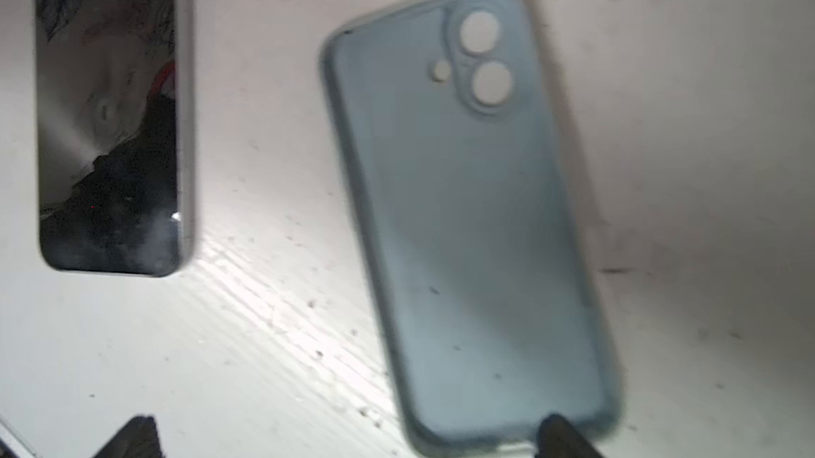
If the robot shifts sideways to the camera's left, does it go toward or away from the black phone? Toward
If the robot's leftward approach in the camera view was meant to end in line with the black phone, which error did it make, stopped short or overshot? Stopped short
